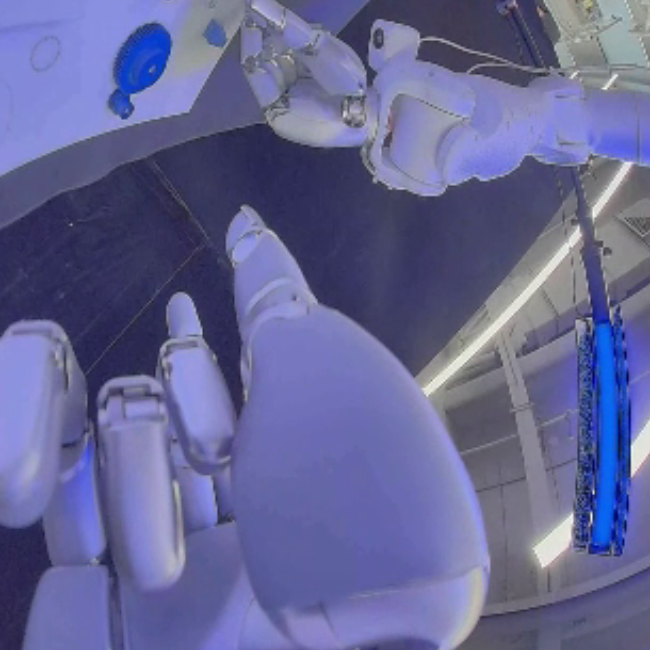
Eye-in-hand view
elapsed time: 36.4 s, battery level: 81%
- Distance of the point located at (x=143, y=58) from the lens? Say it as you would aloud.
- Seven inches.
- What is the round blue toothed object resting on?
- It is on a pale table-like surface.
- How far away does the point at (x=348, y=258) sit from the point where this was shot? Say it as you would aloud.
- Forty-four inches.
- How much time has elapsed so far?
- 36.4 seconds
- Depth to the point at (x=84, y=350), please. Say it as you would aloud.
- Twenty-three inches.
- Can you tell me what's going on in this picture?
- A close-up view shows a pale robotic hand in the foreground, with another robotic hand and arm near a pale surface holding blue parts.
